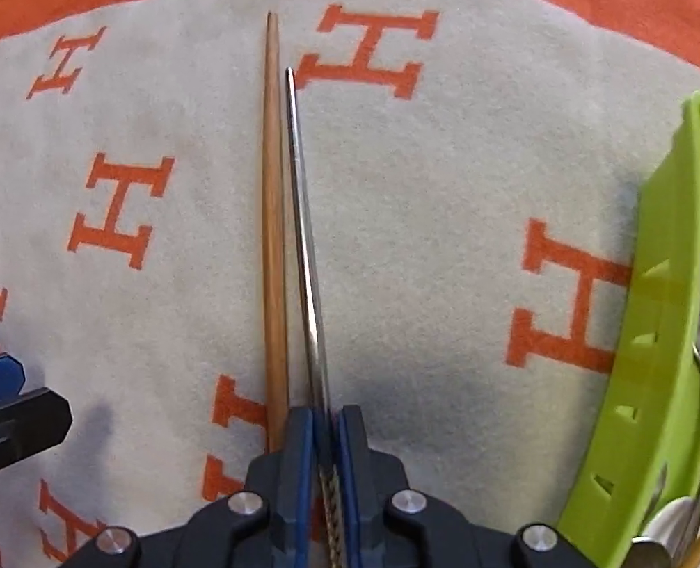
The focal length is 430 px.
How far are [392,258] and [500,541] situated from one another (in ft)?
0.279

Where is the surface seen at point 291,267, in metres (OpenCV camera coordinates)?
(-0.018, -0.005, 0.133)

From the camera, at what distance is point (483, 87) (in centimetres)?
13.2

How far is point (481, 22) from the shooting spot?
0.135 metres

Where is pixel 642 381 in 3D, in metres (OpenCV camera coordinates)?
(0.076, 0.024, 0.089)

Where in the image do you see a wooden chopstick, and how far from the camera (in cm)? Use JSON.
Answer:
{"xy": [273, 247], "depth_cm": 13.3}

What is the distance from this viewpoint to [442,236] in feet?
0.416

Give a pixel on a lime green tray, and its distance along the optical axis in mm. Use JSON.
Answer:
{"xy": [662, 330], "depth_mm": 85}

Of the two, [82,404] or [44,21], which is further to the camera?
[44,21]

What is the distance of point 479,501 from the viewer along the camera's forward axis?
0.113 metres

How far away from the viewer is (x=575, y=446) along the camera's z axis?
0.111 meters

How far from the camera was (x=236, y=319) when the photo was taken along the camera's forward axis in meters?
0.134

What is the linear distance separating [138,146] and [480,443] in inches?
6.55

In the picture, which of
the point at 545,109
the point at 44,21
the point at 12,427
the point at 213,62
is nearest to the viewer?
the point at 12,427

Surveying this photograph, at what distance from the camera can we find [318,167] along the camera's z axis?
0.137m

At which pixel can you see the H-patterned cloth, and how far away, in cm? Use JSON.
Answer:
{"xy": [459, 164], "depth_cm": 12.9}

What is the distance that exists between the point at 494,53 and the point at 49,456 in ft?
0.794

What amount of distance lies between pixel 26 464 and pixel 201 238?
0.138m

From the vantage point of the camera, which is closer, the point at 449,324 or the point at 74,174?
the point at 449,324

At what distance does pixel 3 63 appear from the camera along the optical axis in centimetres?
19.2
